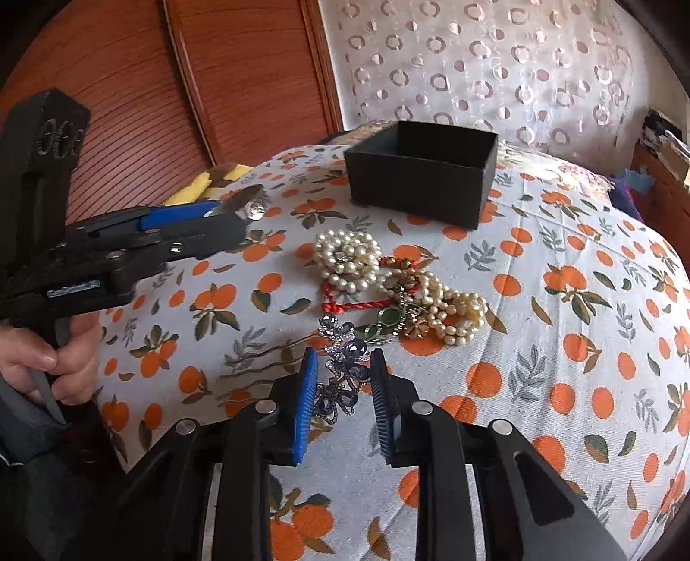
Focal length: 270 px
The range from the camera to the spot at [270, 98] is 0.850 m.
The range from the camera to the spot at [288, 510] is 0.095 m.
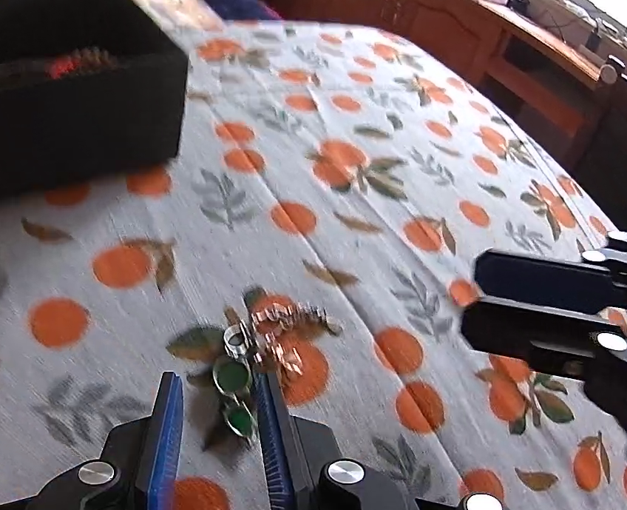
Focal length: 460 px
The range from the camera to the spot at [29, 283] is 0.140 m.
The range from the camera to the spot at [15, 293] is 0.135 m.
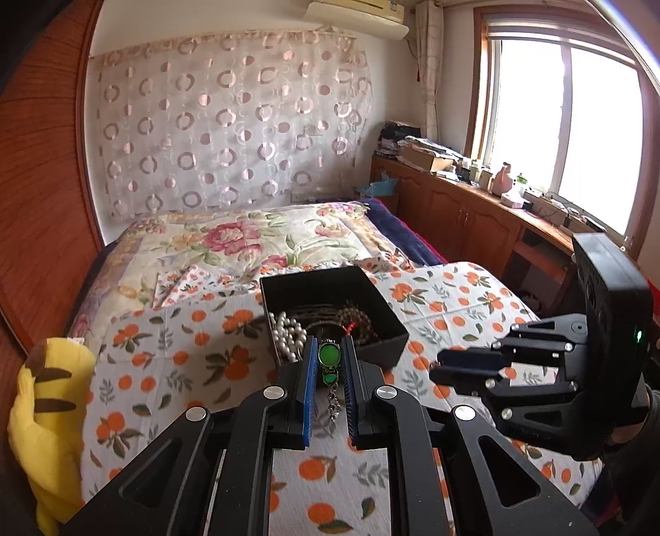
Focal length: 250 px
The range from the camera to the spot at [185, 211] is 1.774 m.
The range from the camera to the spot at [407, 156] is 1.770 m.
